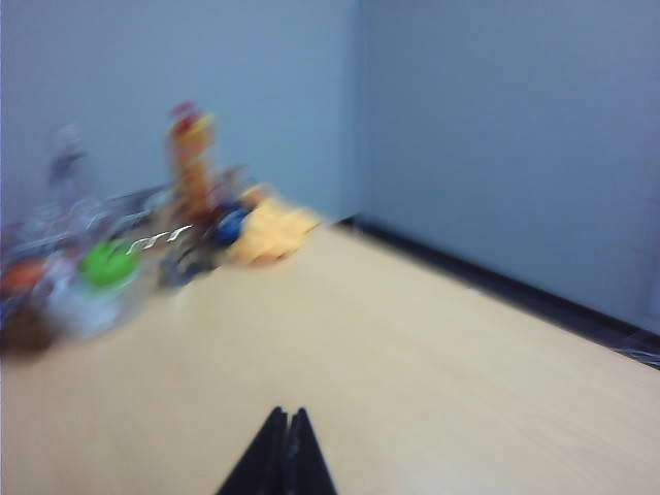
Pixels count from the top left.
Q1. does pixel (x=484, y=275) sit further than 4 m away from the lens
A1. No

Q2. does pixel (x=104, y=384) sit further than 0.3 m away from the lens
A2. Yes

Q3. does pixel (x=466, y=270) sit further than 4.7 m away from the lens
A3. No

